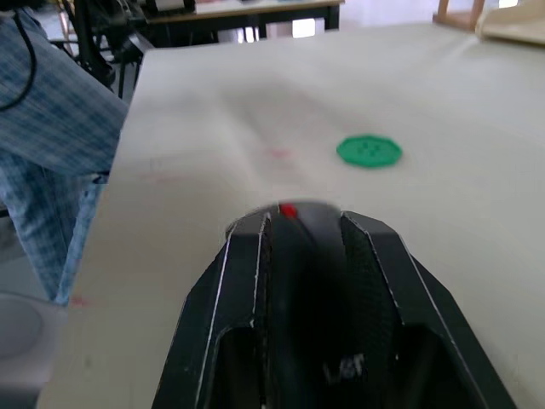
<question>Which of these is closer to the viewer: the spot at (x=243, y=296) or the spot at (x=228, y=185)?</question>
<answer>That would be the spot at (x=243, y=296).</answer>
<question>Which is closest to the camera between the spot at (x=46, y=281) and the spot at (x=370, y=245)?</question>
<answer>The spot at (x=370, y=245), I think.</answer>
<question>Tell me the distance between the camera and the spot at (x=48, y=387).</question>
<answer>Close to 12.2 centimetres.</answer>
<question>distance between the spot at (x=117, y=203) and the spot at (x=228, y=185)?</question>
<answer>Just about 7.3 centimetres.</answer>
<question>Between the spot at (x=46, y=281) and the spot at (x=54, y=119), what's the distance?</question>
<answer>56.3 centimetres</answer>
